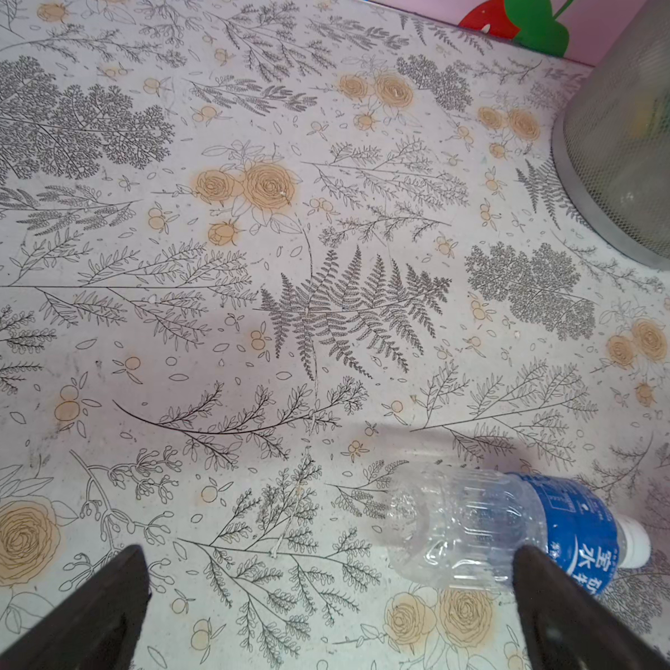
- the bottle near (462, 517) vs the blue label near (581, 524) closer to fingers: The bottle.
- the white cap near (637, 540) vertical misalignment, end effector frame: 113 mm down.
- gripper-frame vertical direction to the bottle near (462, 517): Down.
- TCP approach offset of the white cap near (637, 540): 91 mm.
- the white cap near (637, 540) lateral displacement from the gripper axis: 183 mm to the right.
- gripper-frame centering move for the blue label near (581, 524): 133 mm to the right, 83 mm down.
